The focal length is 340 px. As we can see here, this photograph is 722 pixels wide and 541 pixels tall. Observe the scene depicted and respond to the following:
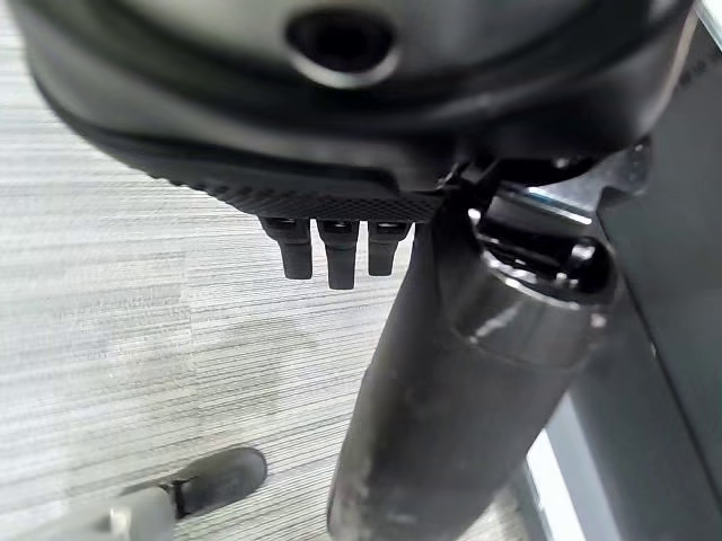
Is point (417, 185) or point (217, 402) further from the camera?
point (217, 402)

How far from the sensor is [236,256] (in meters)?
0.573

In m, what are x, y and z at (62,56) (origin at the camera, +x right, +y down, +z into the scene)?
(-0.042, -0.030, 0.044)

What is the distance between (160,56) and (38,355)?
2.054ft

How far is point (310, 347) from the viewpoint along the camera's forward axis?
1.861 ft

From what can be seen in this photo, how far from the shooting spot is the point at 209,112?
0.050 metres

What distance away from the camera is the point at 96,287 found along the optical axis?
1.665 feet

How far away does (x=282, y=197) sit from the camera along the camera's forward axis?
0.244ft

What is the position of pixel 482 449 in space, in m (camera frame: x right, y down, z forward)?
(0.020, 0.032, 0.066)

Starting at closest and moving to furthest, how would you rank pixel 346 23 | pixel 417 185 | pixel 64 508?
pixel 346 23 → pixel 417 185 → pixel 64 508

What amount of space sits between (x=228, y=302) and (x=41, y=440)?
292 mm

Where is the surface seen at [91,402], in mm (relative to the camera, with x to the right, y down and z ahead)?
(-396, 166, 473)

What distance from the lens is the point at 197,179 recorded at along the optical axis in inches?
2.51

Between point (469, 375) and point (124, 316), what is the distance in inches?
23.52

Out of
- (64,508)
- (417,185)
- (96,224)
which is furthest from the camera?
(96,224)

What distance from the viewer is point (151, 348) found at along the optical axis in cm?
50.8

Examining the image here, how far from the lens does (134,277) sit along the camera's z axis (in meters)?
0.525

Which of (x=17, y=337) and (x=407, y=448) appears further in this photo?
(x=17, y=337)

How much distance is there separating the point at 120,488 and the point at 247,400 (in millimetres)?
189

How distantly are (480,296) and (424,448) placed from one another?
0.114 ft

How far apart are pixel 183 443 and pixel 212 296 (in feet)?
0.710

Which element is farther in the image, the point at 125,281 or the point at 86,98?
the point at 125,281

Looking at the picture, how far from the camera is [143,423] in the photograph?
1.584 ft
